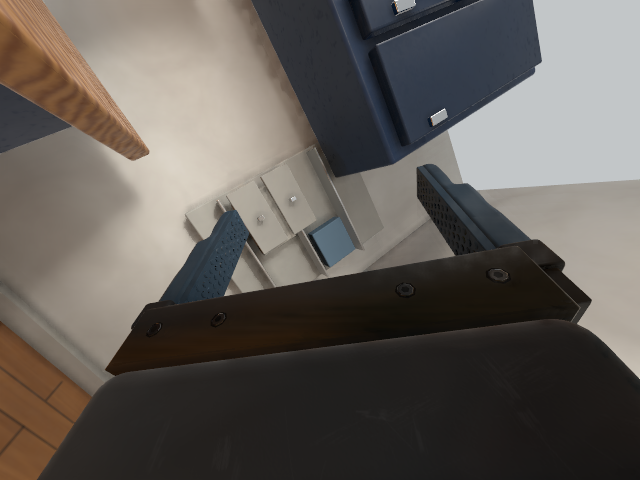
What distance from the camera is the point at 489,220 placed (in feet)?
0.285

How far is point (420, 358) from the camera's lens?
45 mm

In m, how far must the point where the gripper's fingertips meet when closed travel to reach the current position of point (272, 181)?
1.185

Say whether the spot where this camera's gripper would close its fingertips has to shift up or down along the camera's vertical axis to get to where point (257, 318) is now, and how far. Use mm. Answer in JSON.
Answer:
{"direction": "down", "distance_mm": 44}

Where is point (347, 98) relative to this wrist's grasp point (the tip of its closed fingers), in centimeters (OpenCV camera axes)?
(11.9, -60.4, 91.6)

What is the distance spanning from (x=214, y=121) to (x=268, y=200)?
21.71 inches

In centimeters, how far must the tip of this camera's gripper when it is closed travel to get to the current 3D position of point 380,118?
101.9

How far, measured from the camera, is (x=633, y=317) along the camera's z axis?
0.817 meters

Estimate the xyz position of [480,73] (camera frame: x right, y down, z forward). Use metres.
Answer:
(0.755, -0.783, 1.133)

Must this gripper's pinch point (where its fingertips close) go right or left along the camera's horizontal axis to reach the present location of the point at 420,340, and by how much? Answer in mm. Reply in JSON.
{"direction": "right", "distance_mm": 17}

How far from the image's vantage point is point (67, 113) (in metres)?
0.481

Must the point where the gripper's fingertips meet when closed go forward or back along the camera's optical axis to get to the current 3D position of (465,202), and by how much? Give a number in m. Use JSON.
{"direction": "back", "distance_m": 0.052}

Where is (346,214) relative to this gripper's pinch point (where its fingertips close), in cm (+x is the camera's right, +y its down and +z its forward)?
(16.1, -13.5, 134.2)

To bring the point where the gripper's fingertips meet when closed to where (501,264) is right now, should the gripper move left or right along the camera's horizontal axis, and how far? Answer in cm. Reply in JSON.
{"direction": "right", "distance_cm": 4.0}

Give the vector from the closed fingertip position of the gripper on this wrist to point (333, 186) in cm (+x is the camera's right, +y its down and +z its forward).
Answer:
(7.7, -29.5, 128.2)

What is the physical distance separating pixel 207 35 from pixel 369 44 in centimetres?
93.2

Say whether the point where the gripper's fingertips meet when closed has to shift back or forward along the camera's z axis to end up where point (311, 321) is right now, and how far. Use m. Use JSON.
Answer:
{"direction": "back", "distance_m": 0.092}

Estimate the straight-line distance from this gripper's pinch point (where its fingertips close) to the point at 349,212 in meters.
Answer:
1.520

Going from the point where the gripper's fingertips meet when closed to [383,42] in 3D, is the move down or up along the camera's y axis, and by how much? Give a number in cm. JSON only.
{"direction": "up", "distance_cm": 72.0}

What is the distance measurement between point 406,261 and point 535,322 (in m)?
1.791
